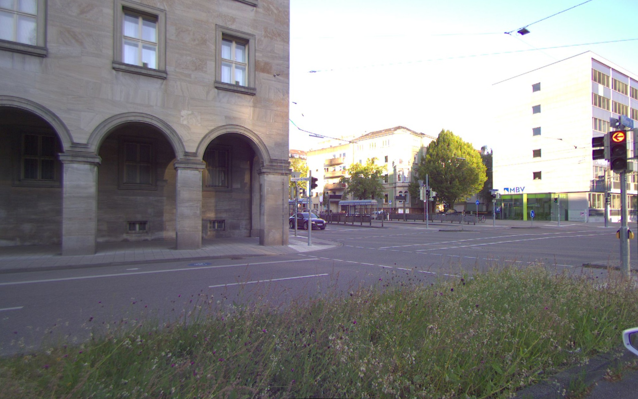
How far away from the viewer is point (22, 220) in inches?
520

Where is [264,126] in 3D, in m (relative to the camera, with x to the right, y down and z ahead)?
(-2.58, -3.27, 14.82)

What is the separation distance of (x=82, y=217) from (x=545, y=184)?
5694 centimetres

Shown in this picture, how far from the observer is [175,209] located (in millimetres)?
12898

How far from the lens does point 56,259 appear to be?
10.2m

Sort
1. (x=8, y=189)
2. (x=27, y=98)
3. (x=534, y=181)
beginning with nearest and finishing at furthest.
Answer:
(x=27, y=98) < (x=8, y=189) < (x=534, y=181)

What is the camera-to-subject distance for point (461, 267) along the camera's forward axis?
895cm

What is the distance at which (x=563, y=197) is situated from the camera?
47650 millimetres

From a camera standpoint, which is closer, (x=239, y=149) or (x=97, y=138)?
(x=97, y=138)

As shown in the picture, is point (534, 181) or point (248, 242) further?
point (534, 181)

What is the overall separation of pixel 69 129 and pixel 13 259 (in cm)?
432

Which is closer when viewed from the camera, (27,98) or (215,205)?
(27,98)

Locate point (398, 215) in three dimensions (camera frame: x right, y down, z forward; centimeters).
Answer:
(1070, 185, 4523)

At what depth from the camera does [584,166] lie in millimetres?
45326

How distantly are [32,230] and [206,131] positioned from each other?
8059 mm

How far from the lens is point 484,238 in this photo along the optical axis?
1725cm

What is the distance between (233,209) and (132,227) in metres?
4.73

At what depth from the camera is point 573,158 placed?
46500mm

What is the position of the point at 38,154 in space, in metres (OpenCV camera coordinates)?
(-11.84, -1.92, 13.69)

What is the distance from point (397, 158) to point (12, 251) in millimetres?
67156

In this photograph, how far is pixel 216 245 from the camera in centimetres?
1362

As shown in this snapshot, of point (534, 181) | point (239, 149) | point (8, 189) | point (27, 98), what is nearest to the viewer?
point (27, 98)

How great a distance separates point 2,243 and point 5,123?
456 centimetres
